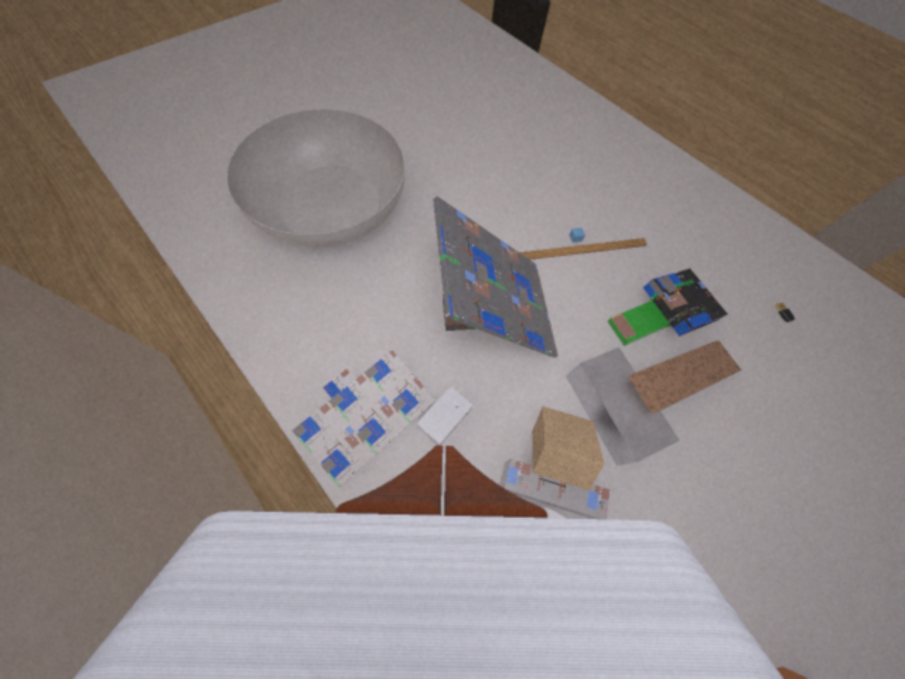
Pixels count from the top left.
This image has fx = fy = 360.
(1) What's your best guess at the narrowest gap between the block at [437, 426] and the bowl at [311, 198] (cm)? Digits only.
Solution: 25.6
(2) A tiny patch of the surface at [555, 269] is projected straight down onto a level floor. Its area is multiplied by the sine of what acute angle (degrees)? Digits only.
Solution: 90
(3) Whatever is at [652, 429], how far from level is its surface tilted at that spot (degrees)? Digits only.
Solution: 0
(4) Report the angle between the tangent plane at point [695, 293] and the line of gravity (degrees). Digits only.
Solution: 77
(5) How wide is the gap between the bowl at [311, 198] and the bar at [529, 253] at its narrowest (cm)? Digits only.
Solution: 18.4
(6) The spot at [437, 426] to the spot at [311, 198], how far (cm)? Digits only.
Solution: 44.0
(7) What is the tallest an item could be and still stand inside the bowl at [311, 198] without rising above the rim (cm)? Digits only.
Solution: 7.1
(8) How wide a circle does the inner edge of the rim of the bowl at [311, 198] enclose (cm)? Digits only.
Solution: 25.7
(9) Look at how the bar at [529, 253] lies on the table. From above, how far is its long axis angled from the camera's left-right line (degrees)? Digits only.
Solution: 10
